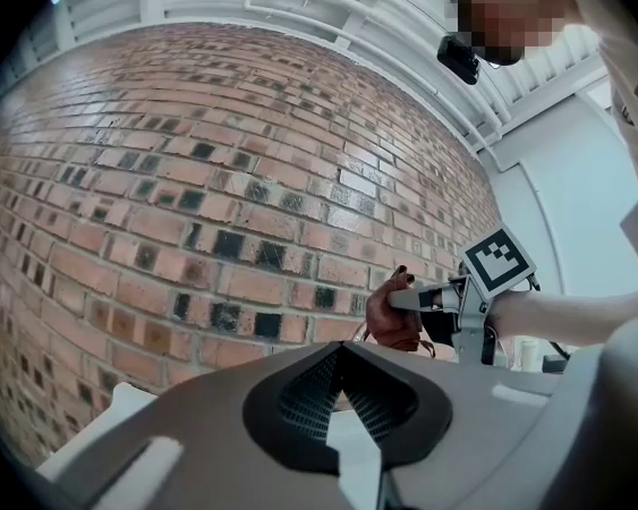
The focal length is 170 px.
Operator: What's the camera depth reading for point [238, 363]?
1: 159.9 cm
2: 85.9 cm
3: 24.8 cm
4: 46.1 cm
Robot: 3
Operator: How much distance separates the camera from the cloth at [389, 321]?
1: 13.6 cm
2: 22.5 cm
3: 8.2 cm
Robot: 2
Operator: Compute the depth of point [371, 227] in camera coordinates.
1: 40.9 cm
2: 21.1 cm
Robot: 1
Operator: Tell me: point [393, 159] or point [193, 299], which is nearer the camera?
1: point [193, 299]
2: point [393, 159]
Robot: 1
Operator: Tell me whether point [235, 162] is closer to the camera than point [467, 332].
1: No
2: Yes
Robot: 1
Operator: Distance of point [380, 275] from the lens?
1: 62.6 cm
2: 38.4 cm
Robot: 2
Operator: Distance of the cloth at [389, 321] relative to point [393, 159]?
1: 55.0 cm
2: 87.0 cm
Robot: 1
